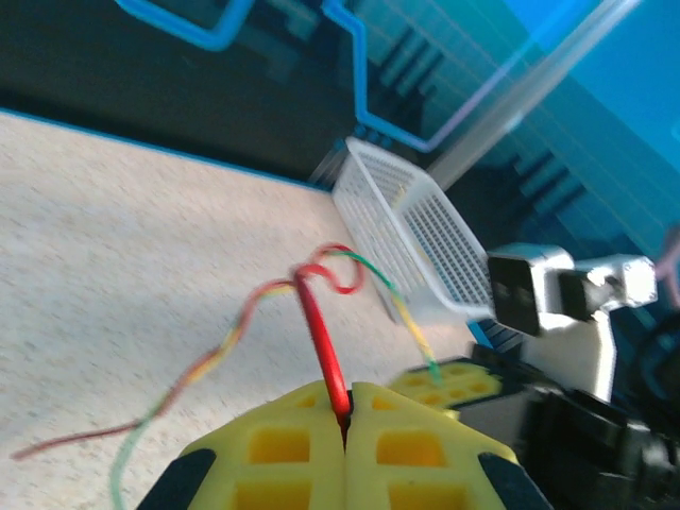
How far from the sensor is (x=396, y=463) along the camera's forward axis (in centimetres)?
7.2

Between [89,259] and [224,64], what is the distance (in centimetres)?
28.8

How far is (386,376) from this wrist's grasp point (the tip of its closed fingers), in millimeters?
459

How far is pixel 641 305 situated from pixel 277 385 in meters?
0.587

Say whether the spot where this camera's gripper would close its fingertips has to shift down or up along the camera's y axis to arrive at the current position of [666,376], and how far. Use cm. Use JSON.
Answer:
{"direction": "down", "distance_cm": 2.9}

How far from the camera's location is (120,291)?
14.69 inches

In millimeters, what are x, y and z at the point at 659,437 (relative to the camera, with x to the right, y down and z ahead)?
(158, 91, 203)

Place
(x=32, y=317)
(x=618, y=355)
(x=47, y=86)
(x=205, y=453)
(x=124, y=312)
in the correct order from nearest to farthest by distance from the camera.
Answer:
1. (x=205, y=453)
2. (x=32, y=317)
3. (x=124, y=312)
4. (x=47, y=86)
5. (x=618, y=355)

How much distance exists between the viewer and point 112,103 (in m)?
0.484

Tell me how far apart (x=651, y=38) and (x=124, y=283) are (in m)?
0.849

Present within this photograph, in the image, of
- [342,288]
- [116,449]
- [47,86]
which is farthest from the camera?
[342,288]

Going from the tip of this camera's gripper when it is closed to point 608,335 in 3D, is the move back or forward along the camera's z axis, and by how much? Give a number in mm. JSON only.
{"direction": "forward", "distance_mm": 99}

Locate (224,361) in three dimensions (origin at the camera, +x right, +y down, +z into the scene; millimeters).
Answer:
(-110, 103, 394)

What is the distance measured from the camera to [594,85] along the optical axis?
2.344 ft

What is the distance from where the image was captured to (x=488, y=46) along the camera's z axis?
0.672m

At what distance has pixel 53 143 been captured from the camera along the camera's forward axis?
1.420 feet

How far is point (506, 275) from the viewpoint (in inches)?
8.27

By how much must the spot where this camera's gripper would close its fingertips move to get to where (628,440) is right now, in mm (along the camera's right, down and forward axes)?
(115, 40, 71)

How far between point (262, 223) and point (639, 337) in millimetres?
608

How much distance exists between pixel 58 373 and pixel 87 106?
32.4 centimetres

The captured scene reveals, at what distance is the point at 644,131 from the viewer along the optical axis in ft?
2.168

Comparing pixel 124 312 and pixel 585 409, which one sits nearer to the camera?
pixel 585 409

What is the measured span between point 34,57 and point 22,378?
1.068 ft

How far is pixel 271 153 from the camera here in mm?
661

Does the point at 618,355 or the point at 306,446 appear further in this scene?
the point at 618,355

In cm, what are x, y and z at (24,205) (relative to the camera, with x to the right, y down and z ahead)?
(-28.3, -4.4, 36.7)

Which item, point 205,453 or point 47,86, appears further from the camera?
point 47,86
